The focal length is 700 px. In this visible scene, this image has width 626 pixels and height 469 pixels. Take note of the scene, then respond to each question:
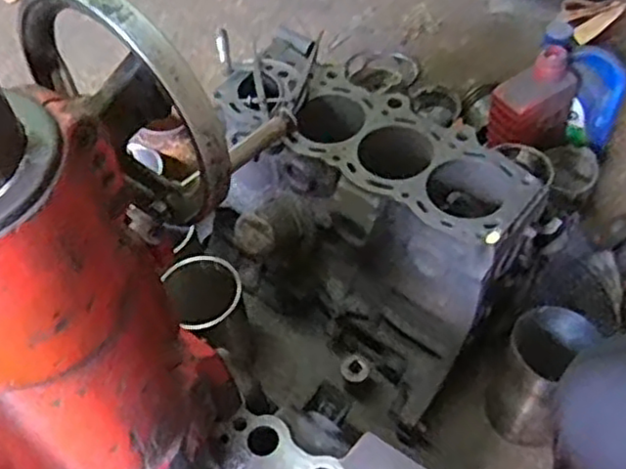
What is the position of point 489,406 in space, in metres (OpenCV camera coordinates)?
(0.220, 0.215, 0.885)

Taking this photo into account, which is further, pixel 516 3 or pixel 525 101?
pixel 516 3

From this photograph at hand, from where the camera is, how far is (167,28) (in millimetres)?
1475

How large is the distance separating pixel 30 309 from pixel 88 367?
0.06 m

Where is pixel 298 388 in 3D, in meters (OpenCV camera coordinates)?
(-0.019, 0.210, 0.961)

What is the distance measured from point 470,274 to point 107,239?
51.1 cm

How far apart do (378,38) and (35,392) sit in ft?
3.88

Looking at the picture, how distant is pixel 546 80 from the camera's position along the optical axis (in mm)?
988

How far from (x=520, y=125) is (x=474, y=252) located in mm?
369

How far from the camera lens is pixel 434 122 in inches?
32.60

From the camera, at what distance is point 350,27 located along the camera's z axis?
139.5cm

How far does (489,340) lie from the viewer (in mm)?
925

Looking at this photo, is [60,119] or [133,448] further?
[133,448]

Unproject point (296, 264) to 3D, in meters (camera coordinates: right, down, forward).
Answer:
(-0.021, 0.039, 0.918)

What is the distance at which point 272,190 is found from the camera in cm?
92.9

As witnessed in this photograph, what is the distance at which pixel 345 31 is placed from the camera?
139.3 cm

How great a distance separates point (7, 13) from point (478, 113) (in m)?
1.08

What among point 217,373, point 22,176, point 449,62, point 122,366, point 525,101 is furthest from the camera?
point 449,62

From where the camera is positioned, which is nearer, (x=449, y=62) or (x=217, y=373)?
(x=217, y=373)

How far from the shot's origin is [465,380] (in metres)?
0.91

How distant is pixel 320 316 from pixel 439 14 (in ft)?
2.48

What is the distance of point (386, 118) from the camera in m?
0.84

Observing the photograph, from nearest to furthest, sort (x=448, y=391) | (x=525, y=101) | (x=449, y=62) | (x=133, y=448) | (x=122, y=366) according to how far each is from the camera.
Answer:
(x=122, y=366)
(x=133, y=448)
(x=448, y=391)
(x=525, y=101)
(x=449, y=62)
